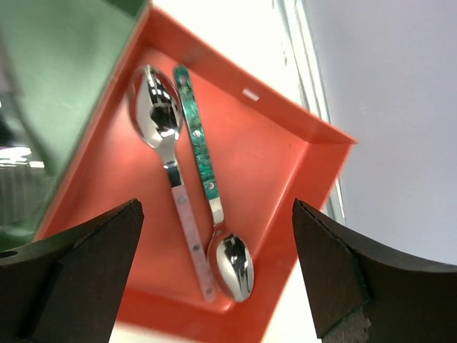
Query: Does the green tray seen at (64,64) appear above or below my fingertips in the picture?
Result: above
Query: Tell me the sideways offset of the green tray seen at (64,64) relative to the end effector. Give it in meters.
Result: left: 0.117 meters
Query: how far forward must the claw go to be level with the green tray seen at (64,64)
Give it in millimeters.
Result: about 112 millimeters
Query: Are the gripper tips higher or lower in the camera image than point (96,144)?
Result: lower
